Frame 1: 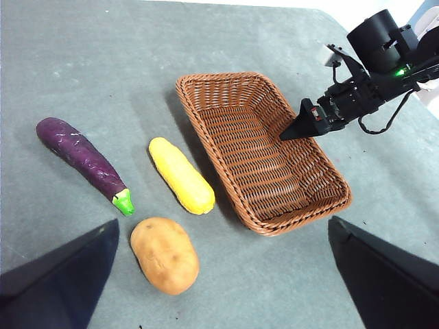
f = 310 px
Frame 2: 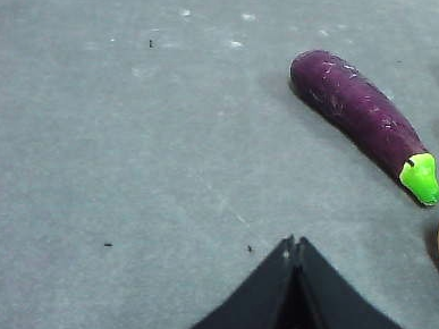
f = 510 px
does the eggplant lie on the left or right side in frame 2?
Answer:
right
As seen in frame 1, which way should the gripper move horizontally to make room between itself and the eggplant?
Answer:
right
